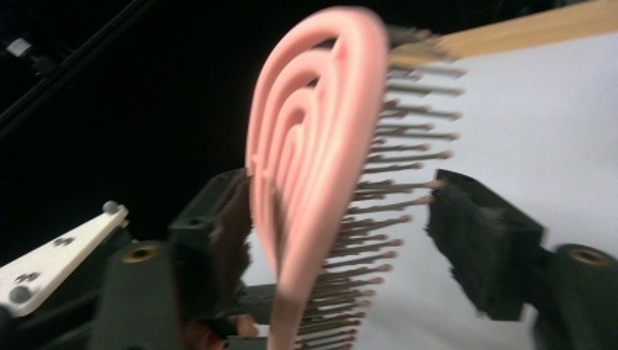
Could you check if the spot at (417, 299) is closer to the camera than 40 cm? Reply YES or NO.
YES
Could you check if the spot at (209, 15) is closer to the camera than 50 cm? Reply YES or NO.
NO
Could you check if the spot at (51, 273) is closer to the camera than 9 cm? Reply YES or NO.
NO
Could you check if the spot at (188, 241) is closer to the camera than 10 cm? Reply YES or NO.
YES
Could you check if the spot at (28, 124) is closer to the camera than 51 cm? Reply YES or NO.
NO
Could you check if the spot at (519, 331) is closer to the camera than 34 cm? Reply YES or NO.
YES
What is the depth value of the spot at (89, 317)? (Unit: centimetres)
14.8
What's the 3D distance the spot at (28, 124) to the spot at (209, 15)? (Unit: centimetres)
54.9
